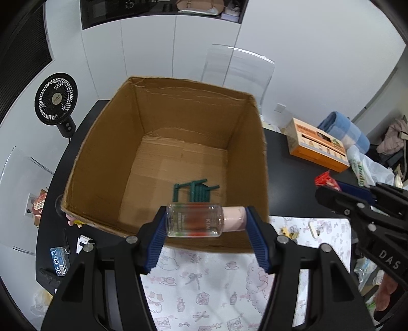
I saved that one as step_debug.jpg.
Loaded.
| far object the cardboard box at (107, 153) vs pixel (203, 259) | Pixel (203, 259). |
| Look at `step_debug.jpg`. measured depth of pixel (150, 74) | 1082 millimetres. |
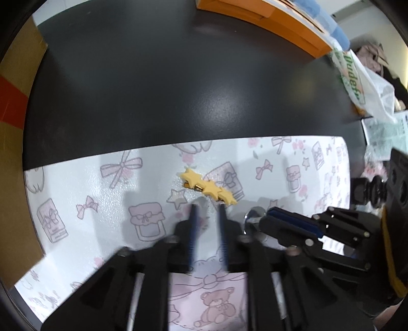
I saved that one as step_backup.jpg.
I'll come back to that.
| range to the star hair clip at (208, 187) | 143 millimetres. |
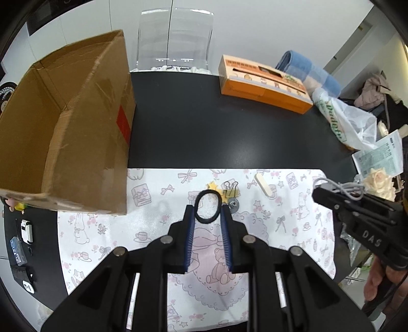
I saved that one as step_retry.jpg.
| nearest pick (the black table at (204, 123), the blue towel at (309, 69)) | The black table. |
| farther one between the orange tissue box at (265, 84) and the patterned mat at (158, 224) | The orange tissue box. |
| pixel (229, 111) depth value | 420 millimetres. |
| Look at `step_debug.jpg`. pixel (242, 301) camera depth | 292 millimetres. |
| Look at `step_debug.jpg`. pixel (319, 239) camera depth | 395 millimetres. |
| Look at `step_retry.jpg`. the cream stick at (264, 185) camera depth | 358 millimetres. |
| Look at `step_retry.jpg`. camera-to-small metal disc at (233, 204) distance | 328 millimetres. |
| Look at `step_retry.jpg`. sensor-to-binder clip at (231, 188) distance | 347 millimetres. |
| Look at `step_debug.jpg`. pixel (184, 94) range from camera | 318 millimetres. |
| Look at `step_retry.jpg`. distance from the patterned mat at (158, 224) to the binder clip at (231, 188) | 176 millimetres. |
